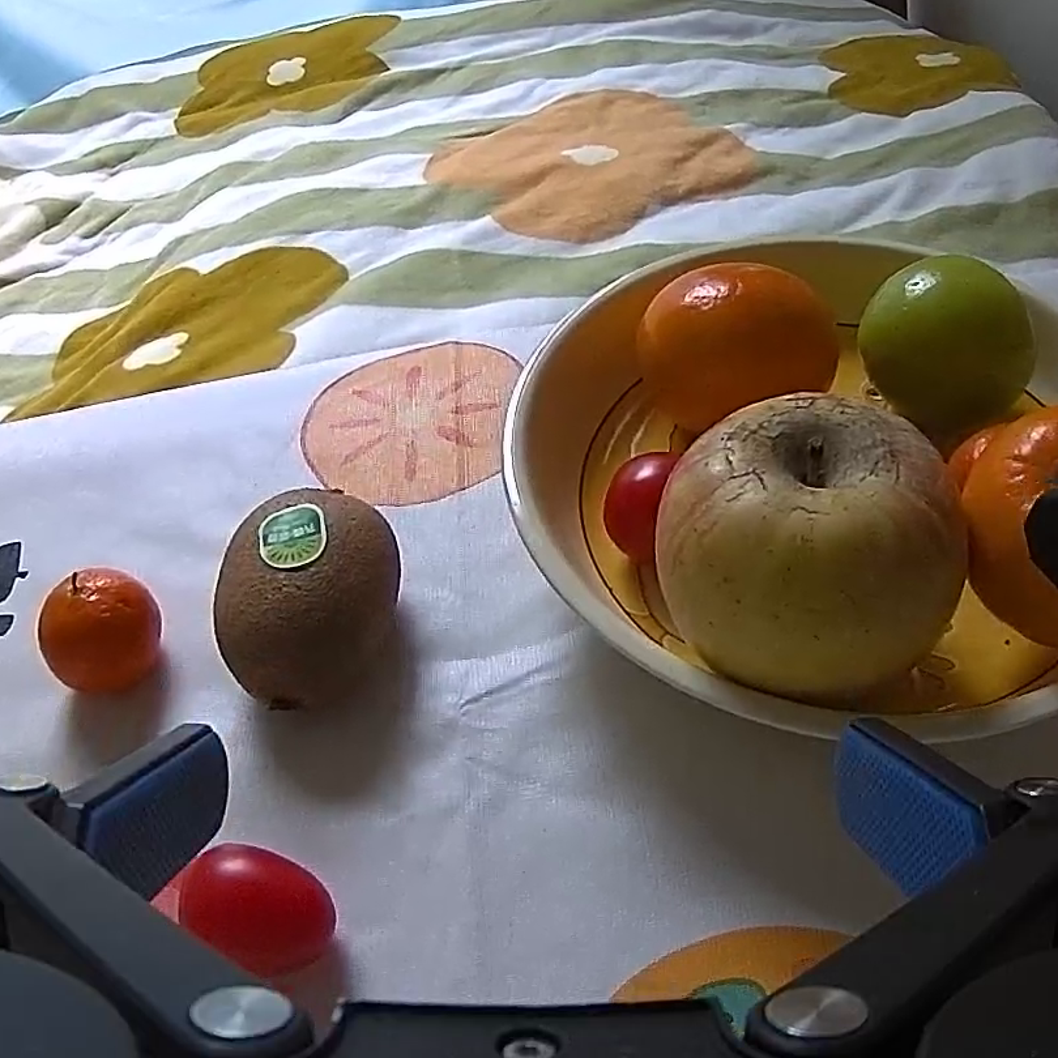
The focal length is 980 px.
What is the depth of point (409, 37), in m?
1.062
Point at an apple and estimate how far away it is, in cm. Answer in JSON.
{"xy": [810, 533], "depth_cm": 18.9}
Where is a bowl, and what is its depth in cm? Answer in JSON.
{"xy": [579, 410], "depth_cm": 29.8}
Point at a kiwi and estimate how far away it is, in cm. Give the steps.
Location: (310, 575)
Endpoints: (283, 709), (326, 490)
Size in the image = sqrt((326 - 283)^2 + (709 - 490)^2) = 223 px
Physical size ≈ 6.0 cm
Distance = focal length * physical size / size in the image = 980 * 6.0 / 223 = 26.4 cm
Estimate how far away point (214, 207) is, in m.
0.858
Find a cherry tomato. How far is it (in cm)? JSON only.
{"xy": [244, 899], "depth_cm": 19.4}
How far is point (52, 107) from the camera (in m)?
1.095
